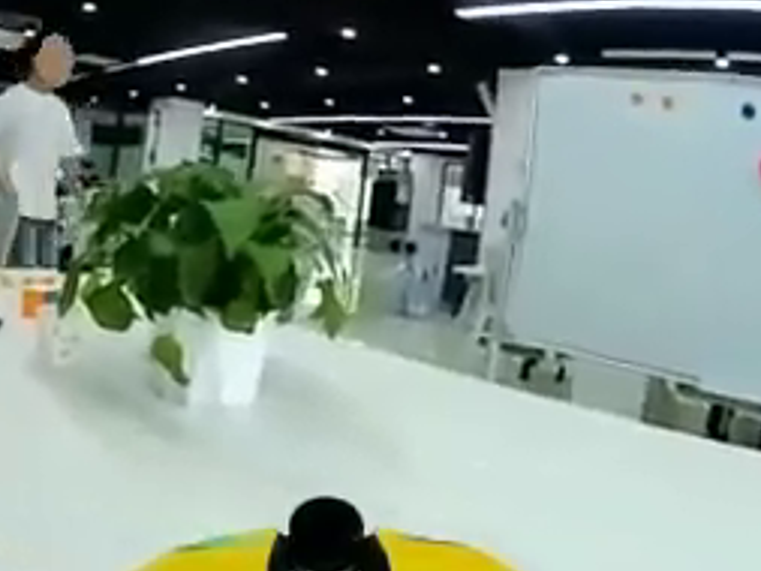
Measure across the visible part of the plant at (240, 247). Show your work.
True span ≈ 32.9 cm
Endpoints: (80, 244), (342, 250)
Span in pixels = sqrt((342 - 80)^2 + (250 - 244)^2) = 262 px
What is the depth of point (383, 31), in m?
4.906
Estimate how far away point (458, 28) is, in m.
4.740
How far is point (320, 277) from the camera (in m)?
0.774
